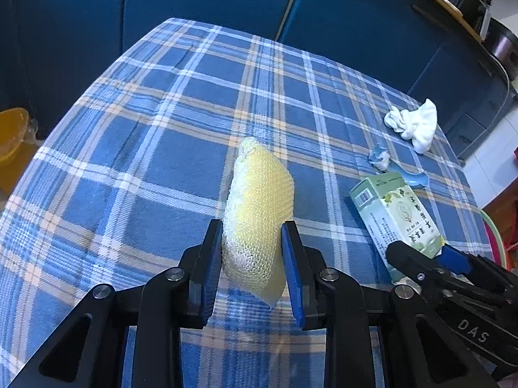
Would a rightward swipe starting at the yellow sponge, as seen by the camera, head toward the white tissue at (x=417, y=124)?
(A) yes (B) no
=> A
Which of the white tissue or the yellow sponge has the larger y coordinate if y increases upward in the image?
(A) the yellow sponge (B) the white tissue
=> B
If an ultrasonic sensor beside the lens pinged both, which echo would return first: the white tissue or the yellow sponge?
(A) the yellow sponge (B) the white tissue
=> A
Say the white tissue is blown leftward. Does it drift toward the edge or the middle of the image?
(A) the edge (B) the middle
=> B
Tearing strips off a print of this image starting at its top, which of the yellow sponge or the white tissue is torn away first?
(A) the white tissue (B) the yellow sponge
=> A
